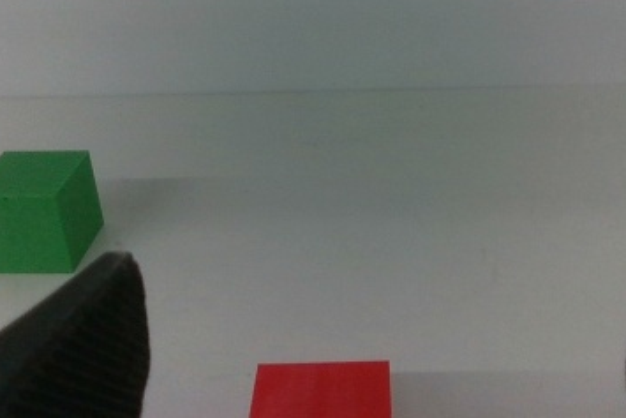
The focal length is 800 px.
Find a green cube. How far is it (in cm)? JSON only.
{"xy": [34, 209], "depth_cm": 43.1}
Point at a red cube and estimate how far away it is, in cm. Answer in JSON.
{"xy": [320, 388], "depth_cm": 29.1}
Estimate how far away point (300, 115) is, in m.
0.592
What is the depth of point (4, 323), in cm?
39.8
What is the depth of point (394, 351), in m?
0.376
